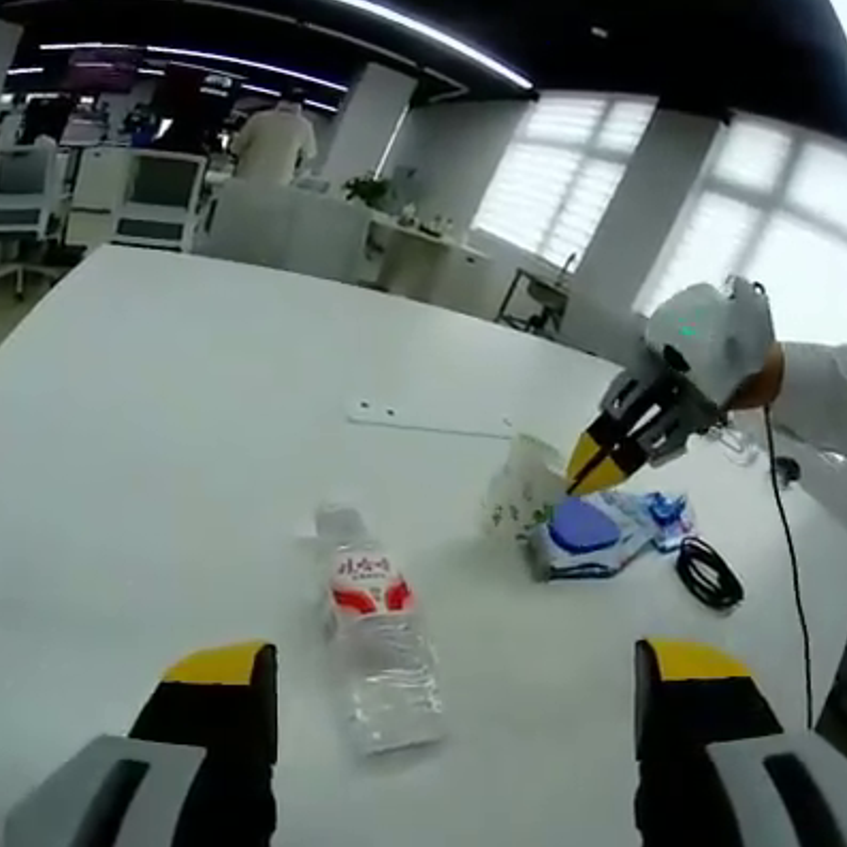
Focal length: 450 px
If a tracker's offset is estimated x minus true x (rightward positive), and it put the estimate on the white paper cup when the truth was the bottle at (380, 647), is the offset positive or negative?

positive

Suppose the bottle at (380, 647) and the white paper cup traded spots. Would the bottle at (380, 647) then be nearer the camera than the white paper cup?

no

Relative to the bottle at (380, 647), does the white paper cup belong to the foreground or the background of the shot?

the background

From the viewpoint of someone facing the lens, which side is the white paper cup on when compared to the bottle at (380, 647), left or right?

left

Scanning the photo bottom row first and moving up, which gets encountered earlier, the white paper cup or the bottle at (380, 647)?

the bottle

